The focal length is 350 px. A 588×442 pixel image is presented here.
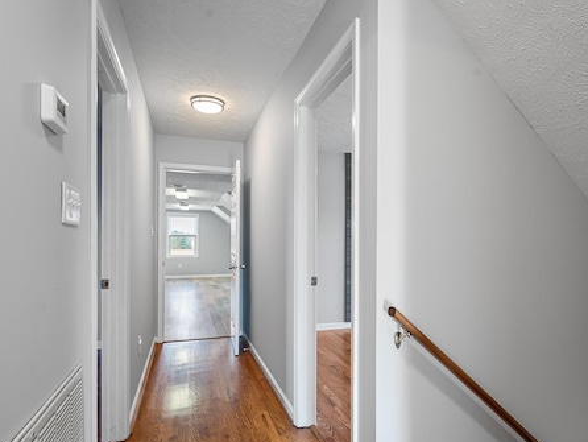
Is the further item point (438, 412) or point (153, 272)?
point (153, 272)

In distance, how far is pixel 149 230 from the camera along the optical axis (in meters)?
3.68

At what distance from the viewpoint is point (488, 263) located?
147 centimetres

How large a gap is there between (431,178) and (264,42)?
1.57 m

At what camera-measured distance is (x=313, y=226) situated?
7.68 feet

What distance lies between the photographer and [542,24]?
4.02ft

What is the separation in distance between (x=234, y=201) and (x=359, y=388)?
296cm

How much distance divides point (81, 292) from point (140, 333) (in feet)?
5.84

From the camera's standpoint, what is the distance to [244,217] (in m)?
4.39

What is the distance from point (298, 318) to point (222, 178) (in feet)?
14.5

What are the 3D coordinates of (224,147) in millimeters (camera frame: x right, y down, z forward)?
(-850, -919, 4632)

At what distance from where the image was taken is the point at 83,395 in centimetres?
133

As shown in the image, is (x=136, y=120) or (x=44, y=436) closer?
(x=44, y=436)

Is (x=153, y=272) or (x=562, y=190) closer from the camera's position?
(x=562, y=190)

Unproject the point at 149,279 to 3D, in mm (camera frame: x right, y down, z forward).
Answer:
(-1436, 599, 3691)

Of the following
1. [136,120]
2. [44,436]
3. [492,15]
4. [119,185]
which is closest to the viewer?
[44,436]

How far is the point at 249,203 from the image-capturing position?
13.5 ft

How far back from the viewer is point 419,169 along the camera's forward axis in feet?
4.60

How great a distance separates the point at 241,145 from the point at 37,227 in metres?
3.84

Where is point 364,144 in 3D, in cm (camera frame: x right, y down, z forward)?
(30, -32, 149)

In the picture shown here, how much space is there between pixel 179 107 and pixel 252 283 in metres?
1.87

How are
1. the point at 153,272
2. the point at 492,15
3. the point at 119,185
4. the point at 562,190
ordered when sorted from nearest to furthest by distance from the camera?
the point at 492,15 < the point at 562,190 < the point at 119,185 < the point at 153,272

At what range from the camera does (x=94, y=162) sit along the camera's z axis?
1.44m
